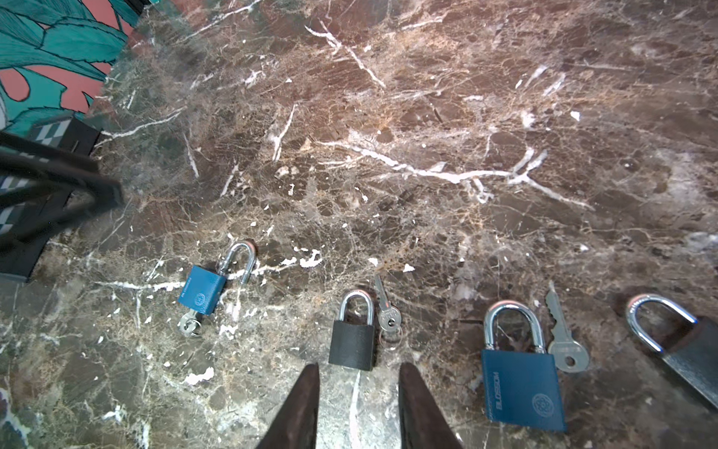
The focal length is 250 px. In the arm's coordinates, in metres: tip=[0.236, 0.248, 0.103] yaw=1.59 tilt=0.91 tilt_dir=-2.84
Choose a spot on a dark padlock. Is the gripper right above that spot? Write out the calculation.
Dark padlock: at (352, 337)
Spot straight below the gripper: (398, 362)
Offset right in the image ≈ -0.028 m
Offset up in the image ≈ 0.015 m
Image right, in the arm's axes = (cos(yaw), sin(yaw)) = (cos(1.59), sin(1.59)) = (-0.019, 1.000)
Image up, in the arm's axes = (-sin(yaw), cos(yaw)) = (-1.000, -0.019)
Move = offset right * image right + offset up * image up = -0.028 * (-0.019, 1.000) + 0.015 * (-1.000, -0.019) = (-0.014, -0.028) m
Target = tip + move = (0.236, 0.248) + (-0.014, -0.028) = (0.222, 0.220) m
Length of the move = sqrt((-0.014)^2 + (-0.028)^2) = 0.031 m
Lined up (within 0.02 m)? 0.031 >= 0.02, so no
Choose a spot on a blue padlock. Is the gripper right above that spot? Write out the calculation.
Blue padlock: at (203, 286)
Spot straight below the gripper: (398, 362)
Offset right in the image ≈ -0.175 m
Offset up in the image ≈ 0.058 m
Image right, in the arm's axes = (cos(yaw), sin(yaw)) = (cos(1.59), sin(1.59)) = (-0.019, 1.000)
Image up, in the arm's axes = (-sin(yaw), cos(yaw)) = (-1.000, -0.019)
Move = offset right * image right + offset up * image up = -0.175 * (-0.019, 1.000) + 0.058 * (-1.000, -0.019) = (-0.055, -0.176) m
Target = tip + move = (0.236, 0.248) + (-0.055, -0.176) = (0.181, 0.072) m
Length of the move = sqrt((-0.055)^2 + (-0.176)^2) = 0.184 m
Lined up (within 0.02 m)? 0.184 >= 0.02, so no
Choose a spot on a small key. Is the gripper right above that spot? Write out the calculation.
Small key: at (569, 353)
Spot straight below the gripper: (398, 362)
Offset right in the image ≈ 0.101 m
Offset up in the image ≈ 0.005 m
Image right, in the arm's axes = (cos(yaw), sin(yaw)) = (cos(1.59), sin(1.59)) = (-0.019, 1.000)
Image up, in the arm's axes = (-sin(yaw), cos(yaw)) = (-1.000, -0.019)
Move = offset right * image right + offset up * image up = 0.101 * (-0.019, 1.000) + 0.005 * (-1.000, -0.019) = (-0.007, 0.101) m
Target = tip + move = (0.236, 0.248) + (-0.007, 0.101) = (0.229, 0.349) m
Length of the move = sqrt((-0.007)^2 + 0.101^2) = 0.101 m
Lined up (within 0.02 m)? 0.101 >= 0.02, so no
